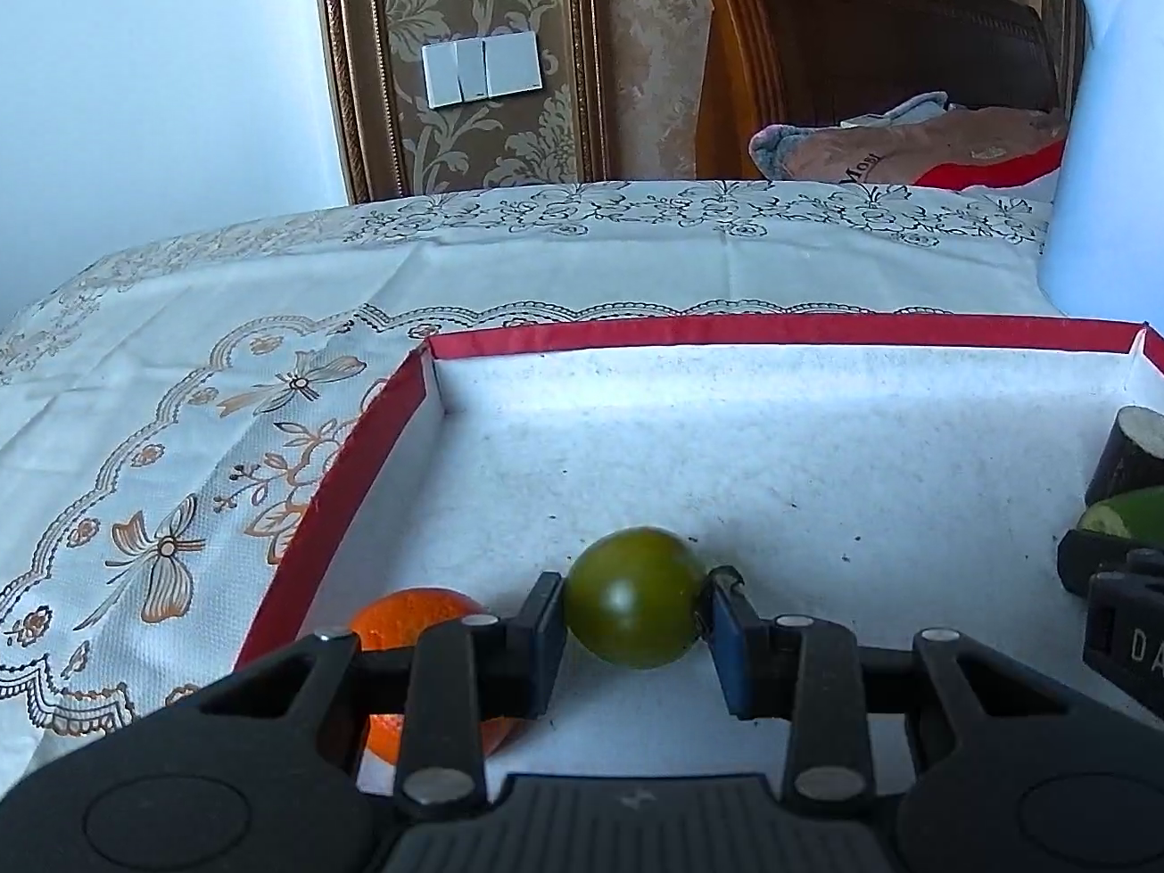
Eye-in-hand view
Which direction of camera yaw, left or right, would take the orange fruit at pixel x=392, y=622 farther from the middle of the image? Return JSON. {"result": "right"}
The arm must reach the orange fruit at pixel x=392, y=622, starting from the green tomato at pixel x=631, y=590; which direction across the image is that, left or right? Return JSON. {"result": "left"}
